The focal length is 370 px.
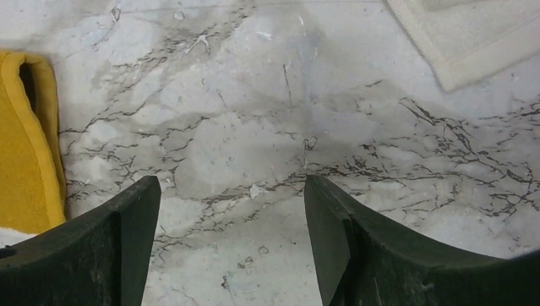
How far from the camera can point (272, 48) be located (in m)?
0.194

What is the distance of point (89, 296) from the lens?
0.081 m

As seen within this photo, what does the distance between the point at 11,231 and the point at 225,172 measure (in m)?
0.182

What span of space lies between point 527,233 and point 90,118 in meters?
0.254

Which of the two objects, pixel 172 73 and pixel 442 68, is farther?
pixel 172 73

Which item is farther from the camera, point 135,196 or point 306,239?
point 306,239

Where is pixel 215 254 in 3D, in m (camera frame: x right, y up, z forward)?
(-0.035, -0.064, 0.231)

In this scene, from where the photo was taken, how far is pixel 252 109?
20.4 centimetres

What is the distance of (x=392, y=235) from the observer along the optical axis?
0.087m

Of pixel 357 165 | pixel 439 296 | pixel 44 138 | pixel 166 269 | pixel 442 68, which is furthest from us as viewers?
pixel 166 269

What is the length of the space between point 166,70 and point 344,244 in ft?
0.512

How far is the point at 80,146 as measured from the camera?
0.236 metres

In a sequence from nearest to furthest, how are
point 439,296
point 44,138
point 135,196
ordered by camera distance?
1. point 439,296
2. point 135,196
3. point 44,138

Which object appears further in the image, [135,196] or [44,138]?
[44,138]

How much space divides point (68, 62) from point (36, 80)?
22 millimetres

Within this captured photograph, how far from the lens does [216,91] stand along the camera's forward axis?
20.6cm

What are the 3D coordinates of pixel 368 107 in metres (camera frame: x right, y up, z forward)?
(0.050, 0.023, 0.190)

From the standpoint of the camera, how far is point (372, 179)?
0.198 metres

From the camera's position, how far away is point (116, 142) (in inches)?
9.01

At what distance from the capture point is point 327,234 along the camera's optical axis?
116mm

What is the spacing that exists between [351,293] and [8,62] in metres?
0.225

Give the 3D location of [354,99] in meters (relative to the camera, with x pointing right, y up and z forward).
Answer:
(0.043, 0.028, 0.191)

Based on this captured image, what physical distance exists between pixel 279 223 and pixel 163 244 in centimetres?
8.1
